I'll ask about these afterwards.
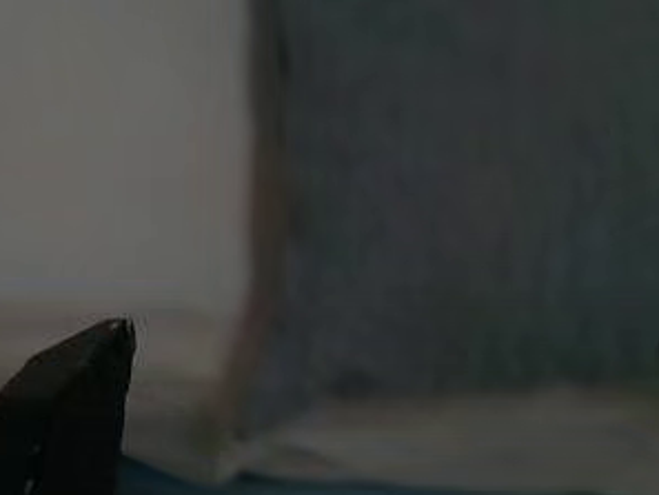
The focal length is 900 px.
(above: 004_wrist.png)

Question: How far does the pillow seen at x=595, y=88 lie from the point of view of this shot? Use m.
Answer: 0.260 m from the camera.

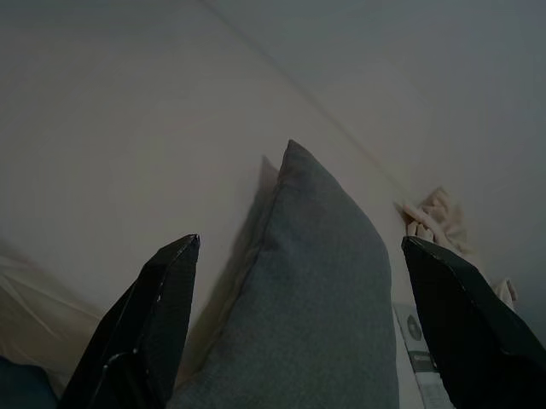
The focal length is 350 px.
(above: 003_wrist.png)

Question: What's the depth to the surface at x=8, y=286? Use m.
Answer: About 0.321 m.

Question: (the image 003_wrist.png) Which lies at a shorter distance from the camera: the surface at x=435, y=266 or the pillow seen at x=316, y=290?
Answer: the surface at x=435, y=266

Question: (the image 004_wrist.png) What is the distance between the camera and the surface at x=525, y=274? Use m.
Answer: Close to 0.243 m.

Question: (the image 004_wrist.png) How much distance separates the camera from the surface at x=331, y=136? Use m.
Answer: Around 0.249 m.

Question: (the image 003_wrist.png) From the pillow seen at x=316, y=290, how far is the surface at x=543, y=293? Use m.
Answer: approx 1.059 m

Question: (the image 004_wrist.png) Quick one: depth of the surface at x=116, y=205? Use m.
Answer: 0.337 m.

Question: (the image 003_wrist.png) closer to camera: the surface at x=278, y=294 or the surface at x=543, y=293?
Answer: The surface at x=278, y=294 is closer to the camera.

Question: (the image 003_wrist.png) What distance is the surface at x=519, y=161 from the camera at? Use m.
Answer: That's 0.873 m.

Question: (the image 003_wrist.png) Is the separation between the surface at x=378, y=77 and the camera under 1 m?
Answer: yep

